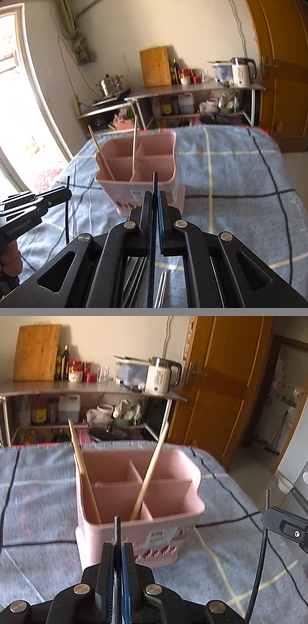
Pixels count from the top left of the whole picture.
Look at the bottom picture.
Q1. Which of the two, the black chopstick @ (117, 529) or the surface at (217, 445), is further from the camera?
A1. surface at (217, 445)

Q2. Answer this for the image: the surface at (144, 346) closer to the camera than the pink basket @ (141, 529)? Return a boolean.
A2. False

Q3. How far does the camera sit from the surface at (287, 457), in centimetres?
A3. 241.1

